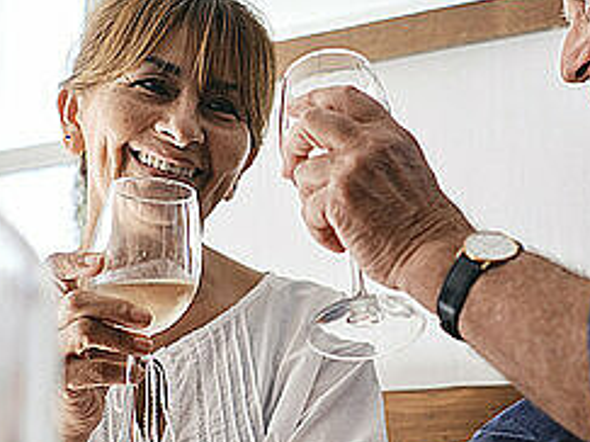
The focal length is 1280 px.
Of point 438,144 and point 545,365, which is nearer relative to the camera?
point 545,365

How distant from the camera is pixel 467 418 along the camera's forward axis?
1.75 m

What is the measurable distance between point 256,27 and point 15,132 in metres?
1.93

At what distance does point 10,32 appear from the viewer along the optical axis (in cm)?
370

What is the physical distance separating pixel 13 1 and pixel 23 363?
138 inches

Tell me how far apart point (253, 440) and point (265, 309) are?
19 centimetres

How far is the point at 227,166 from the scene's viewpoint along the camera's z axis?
1.72 meters

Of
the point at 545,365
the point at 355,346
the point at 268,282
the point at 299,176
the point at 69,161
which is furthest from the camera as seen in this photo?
the point at 69,161

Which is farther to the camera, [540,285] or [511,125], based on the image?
[511,125]

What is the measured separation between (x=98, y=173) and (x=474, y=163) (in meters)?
0.56

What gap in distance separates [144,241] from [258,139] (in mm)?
679

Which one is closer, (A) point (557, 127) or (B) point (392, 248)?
(B) point (392, 248)

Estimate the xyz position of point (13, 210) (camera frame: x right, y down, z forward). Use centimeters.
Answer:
(-75, -3, 346)

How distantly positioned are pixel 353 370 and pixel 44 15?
2.32 meters

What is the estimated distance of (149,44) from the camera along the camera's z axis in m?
1.70

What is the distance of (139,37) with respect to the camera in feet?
5.61

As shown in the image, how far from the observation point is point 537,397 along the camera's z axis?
89 cm

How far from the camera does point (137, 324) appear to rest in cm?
123

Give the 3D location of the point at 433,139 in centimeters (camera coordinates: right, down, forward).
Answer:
(21, -12, 196)

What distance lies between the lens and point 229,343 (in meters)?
1.68

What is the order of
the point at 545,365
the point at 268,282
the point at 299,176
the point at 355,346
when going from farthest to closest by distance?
the point at 268,282 > the point at 355,346 > the point at 299,176 > the point at 545,365

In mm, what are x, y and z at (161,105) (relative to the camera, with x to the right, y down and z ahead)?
(-174, -150, 1692)

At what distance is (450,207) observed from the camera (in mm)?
1009
